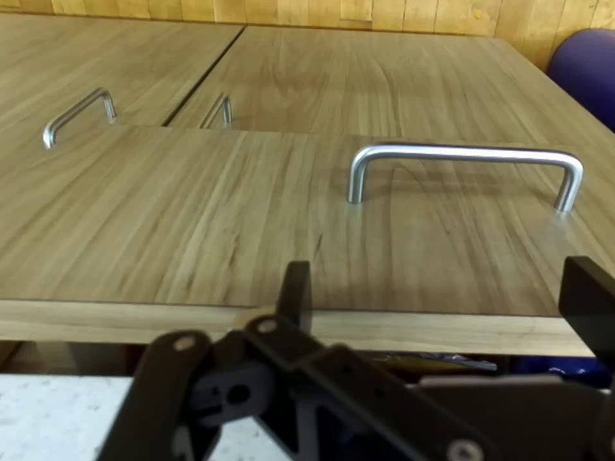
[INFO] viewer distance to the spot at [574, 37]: 77.7 centimetres.
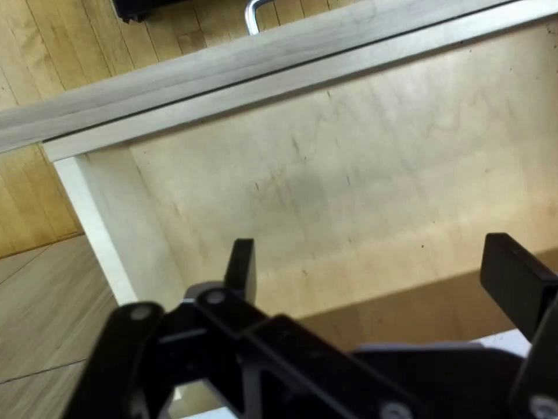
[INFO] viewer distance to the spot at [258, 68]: 21.9 centimetres.
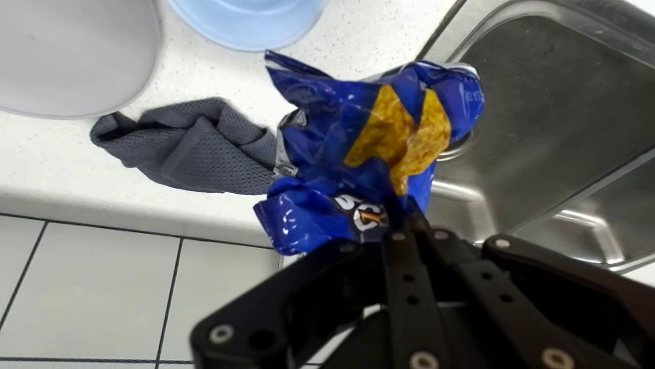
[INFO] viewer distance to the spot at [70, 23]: 33.9 centimetres.
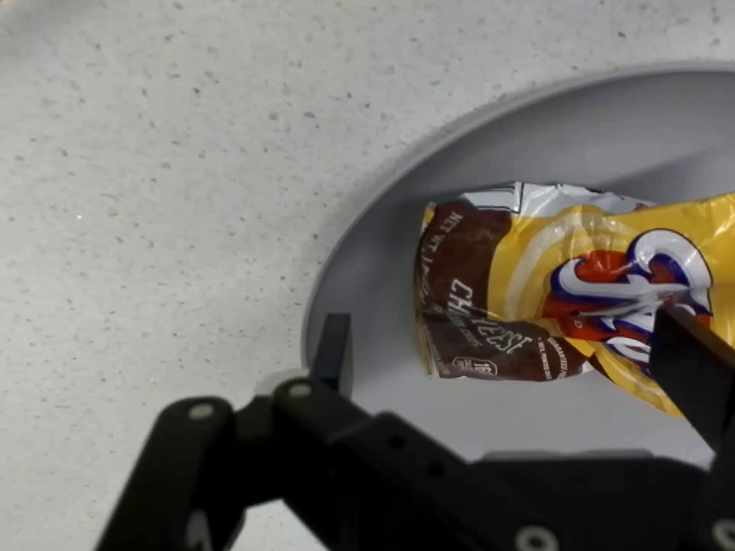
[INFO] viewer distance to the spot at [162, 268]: 23.8 centimetres.
